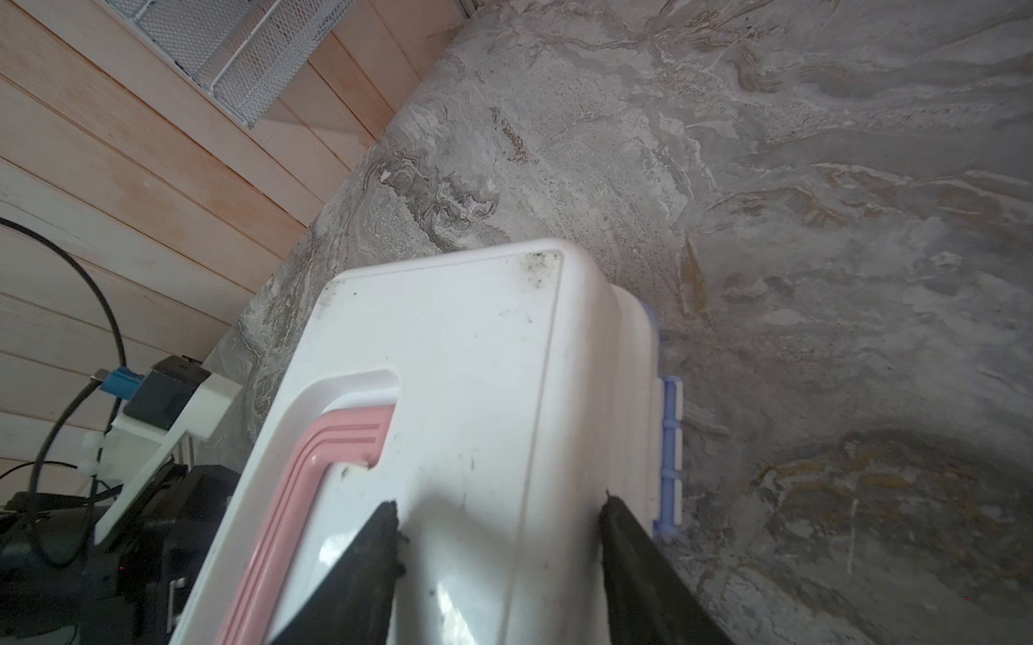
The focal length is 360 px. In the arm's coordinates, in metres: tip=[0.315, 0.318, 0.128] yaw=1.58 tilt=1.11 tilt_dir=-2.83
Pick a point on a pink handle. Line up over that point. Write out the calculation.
Pink handle: pixel (346, 435)
Where the gripper would land: (487, 522)
Error right in the image ≈ -0.055 m
Error up in the image ≈ 0.028 m
Image right, in the arm's axes = (cos(yaw), sin(yaw)) = (cos(1.58), sin(1.58)) = (-0.009, 1.000)
Image up, in the arm's axes = (-sin(yaw), cos(yaw)) = (-1.000, -0.009)
Move = error right × image right + error up × image up = -0.055 × (-0.009, 1.000) + 0.028 × (-1.000, -0.009) = (-0.028, -0.055) m
New position = tip + move = (0.315, 0.318) + (-0.028, -0.055) = (0.287, 0.263) m
Distance to move = √((-0.028)² + (-0.055)²) = 0.062 m
Already lined up (within 0.02 m)? 0.062 ≥ 0.02, so no
